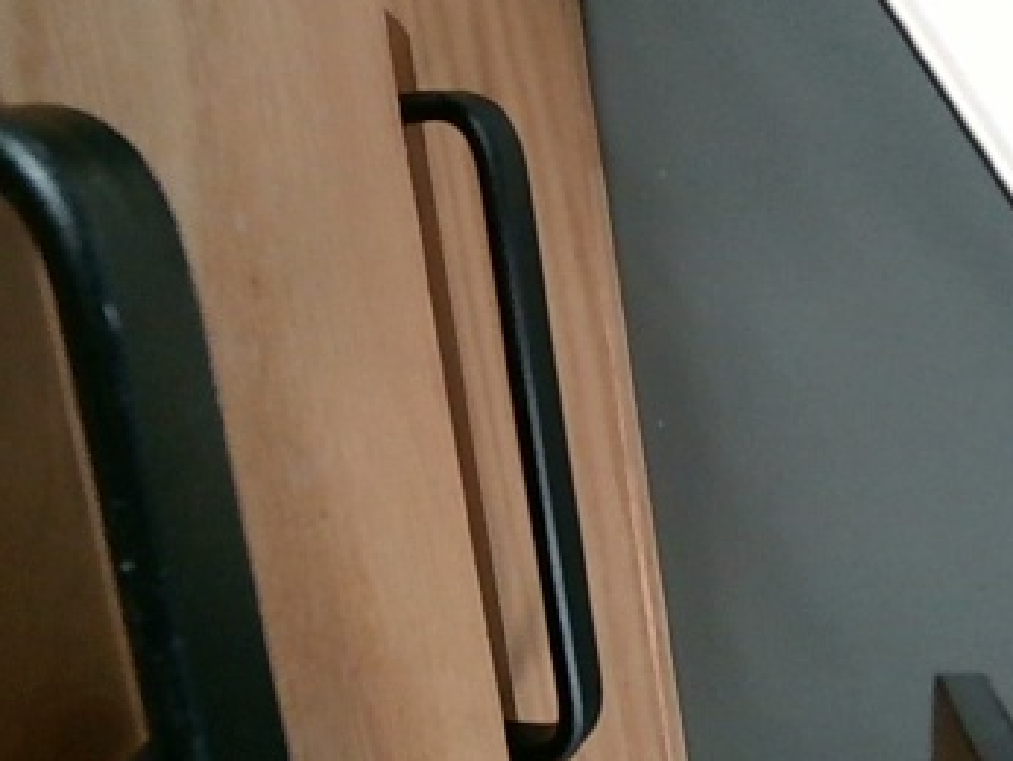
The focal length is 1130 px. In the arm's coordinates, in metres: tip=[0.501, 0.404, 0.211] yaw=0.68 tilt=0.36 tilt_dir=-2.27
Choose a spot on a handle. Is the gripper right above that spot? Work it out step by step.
Handle: pixel (537, 744)
Going straight down, the gripper lands at: (876, 337)
Error right in the image ~ -0.061 m
Error up in the image ~ -0.080 m
Image right, in the arm's axes = (cos(yaw), sin(yaw)) = (cos(0.68), sin(0.68)) = (0.778, 0.629)
Image up, in the arm's axes = (-sin(yaw), cos(yaw)) = (-0.629, 0.778)
Move = error right * image right + error up * image up = -0.061 * (0.778, 0.629) + (-0.080) * (-0.629, 0.778) = (0.003, -0.101) m
Goal = tip + move = (0.501, 0.404) + (0.003, -0.101) = (0.504, 0.303) m
Distance to move = sqrt(0.003**2 + (-0.101)**2) = 0.101 m
Lined up (within 0.02 m)? 0.101 >= 0.02, so no
